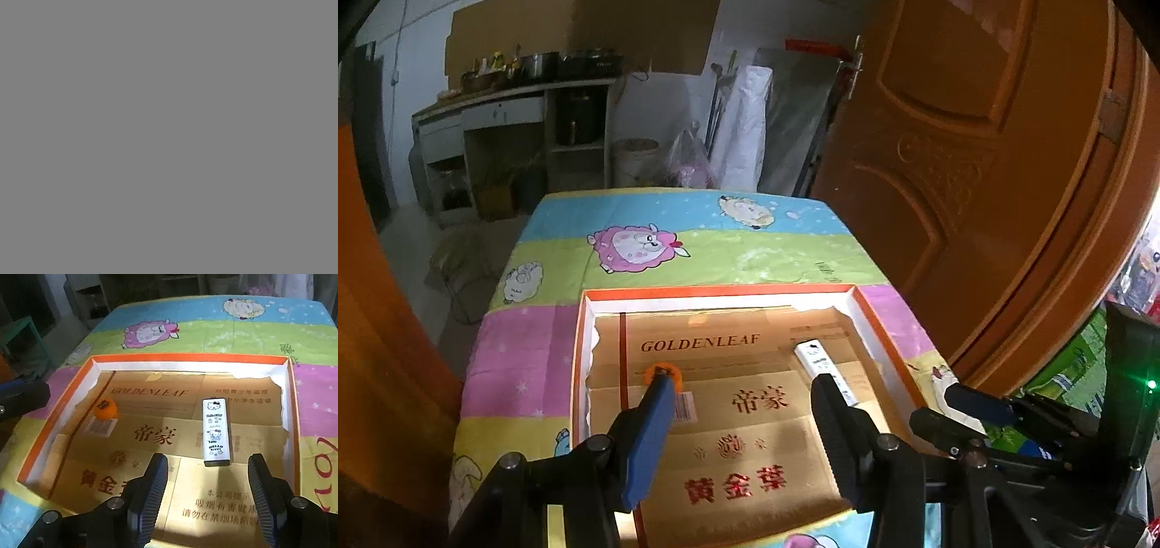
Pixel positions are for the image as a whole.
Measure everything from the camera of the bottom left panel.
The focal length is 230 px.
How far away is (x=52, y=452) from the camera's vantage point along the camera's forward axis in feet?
0.908

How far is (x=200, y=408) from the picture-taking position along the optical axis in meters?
0.268

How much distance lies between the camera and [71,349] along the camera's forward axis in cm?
189.7

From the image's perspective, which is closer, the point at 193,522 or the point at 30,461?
the point at 193,522

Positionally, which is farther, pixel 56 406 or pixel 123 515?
pixel 56 406

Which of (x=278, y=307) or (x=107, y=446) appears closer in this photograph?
(x=107, y=446)

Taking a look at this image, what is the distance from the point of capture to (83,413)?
308mm

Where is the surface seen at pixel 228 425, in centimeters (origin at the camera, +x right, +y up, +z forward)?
(6.5, -1.6, 24.2)

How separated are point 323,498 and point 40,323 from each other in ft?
9.815

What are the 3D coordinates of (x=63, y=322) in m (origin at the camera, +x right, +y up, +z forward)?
(-1.342, 1.048, 2.453)

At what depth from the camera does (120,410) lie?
11.61 inches

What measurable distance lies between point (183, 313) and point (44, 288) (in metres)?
2.714

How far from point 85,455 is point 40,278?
2.904 m

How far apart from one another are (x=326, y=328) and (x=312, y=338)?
61 mm

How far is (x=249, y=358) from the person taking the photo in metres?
0.270

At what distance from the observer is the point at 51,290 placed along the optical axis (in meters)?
2.315

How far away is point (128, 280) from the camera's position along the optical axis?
1708 millimetres

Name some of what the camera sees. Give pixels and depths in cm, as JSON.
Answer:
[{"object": "orange disc", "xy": [105, 409], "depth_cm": 28.4}, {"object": "white case", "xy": [217, 431], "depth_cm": 22.7}, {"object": "tray", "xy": [290, 383], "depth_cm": 23.1}]
